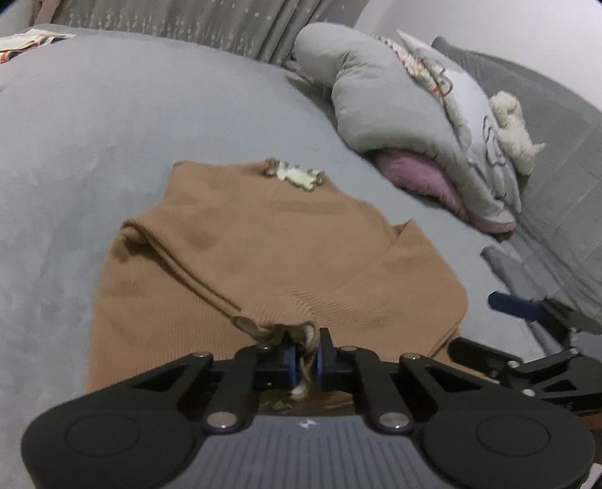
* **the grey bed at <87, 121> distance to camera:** 30 cm
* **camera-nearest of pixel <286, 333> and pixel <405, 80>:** pixel <286, 333>
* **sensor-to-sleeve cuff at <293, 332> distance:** 12 cm
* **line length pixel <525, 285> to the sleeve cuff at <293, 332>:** 69 cm
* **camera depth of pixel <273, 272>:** 24 cm
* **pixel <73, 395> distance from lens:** 11 cm
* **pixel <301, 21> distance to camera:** 178 cm
